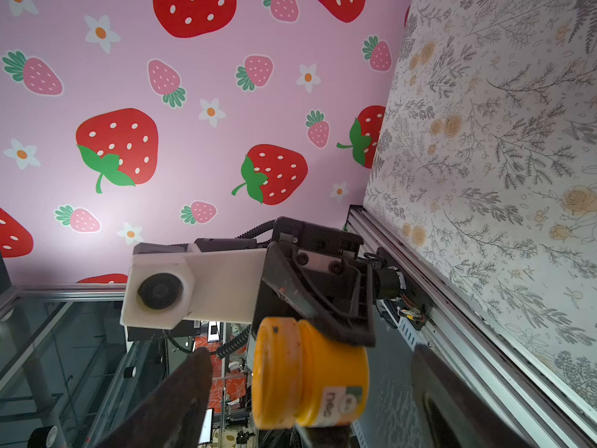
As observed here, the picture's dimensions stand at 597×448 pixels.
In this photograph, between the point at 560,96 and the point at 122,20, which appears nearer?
the point at 560,96

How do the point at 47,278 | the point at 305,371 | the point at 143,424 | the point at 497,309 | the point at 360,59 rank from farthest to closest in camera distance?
the point at 47,278 → the point at 360,59 → the point at 497,309 → the point at 305,371 → the point at 143,424

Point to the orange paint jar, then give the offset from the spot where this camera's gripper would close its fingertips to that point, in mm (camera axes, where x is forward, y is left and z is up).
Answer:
(336,374), offset (-6, -9, -1)

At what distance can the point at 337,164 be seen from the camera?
2.460ft

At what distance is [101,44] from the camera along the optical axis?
53.8 centimetres

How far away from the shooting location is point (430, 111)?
489 millimetres

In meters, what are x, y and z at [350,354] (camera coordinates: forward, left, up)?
(0.095, -0.020, -0.046)

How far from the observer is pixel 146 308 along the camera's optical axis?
14.0 cm

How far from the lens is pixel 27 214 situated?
646 millimetres

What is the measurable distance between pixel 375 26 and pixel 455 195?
0.471 meters

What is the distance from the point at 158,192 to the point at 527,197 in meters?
0.765

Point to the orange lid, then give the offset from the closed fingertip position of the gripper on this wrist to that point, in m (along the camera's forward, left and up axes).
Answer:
(277, 372), offset (-0.008, 0.012, 0.001)

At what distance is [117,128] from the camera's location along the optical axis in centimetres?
60.5

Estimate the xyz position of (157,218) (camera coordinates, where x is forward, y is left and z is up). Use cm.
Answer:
(70.9, 38.8, 1.6)

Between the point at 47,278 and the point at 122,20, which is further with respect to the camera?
the point at 47,278

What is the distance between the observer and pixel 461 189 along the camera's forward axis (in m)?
0.411

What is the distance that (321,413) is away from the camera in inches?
3.48

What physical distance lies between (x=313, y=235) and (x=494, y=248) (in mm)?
331

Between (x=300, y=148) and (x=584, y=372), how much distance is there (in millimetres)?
643
